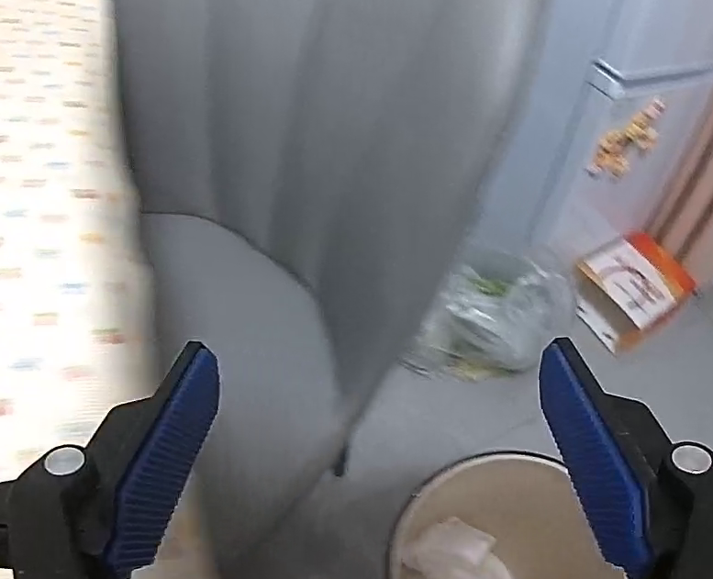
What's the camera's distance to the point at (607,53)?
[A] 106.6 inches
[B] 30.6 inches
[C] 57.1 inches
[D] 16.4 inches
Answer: B
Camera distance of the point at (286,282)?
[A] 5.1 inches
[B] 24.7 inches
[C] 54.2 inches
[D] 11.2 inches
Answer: B
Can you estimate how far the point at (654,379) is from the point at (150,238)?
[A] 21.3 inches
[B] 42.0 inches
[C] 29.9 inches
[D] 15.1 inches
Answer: B
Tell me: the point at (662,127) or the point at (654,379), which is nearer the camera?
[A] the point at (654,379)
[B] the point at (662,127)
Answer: B
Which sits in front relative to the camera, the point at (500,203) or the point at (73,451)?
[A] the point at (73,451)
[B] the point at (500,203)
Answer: A
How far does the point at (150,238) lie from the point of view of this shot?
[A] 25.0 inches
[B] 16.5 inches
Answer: A
